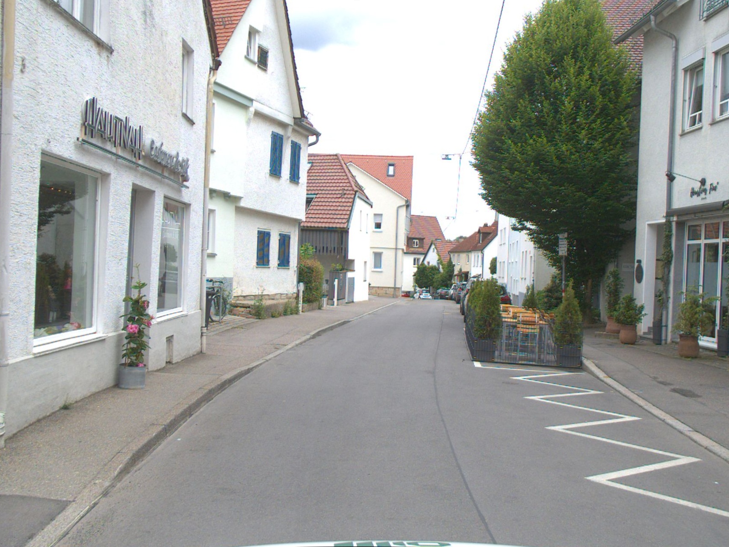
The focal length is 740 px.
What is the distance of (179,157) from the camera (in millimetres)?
10165

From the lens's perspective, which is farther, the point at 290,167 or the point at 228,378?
the point at 290,167

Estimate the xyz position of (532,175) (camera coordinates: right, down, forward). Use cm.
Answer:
(474, -263, 2076)

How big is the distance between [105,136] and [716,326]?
1230cm

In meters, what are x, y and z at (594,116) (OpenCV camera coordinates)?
(6.49, -4.22, 20.86)

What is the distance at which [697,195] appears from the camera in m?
16.8

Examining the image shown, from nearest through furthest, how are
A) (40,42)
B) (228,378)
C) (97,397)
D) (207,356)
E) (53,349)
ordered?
(40,42)
(53,349)
(97,397)
(228,378)
(207,356)

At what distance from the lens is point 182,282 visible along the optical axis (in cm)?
1181

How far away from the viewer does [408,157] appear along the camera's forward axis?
66288 millimetres

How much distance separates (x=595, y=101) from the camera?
21.0 m

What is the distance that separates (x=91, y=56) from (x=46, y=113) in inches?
45.9

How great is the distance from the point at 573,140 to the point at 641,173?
2.10 metres

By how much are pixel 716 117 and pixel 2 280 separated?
50.1 ft

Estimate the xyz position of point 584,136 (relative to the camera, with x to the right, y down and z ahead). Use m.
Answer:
(5.98, -3.54, 20.11)

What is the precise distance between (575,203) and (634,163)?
3.86 metres

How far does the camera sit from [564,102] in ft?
68.7

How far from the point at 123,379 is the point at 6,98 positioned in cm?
361

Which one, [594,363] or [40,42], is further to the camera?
[594,363]

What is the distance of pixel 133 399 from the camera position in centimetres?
780

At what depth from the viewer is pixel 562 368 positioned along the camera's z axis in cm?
1356

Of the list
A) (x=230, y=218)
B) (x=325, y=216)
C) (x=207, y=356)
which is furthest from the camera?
(x=325, y=216)

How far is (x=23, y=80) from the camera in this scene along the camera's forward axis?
5875mm

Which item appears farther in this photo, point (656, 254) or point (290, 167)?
point (290, 167)
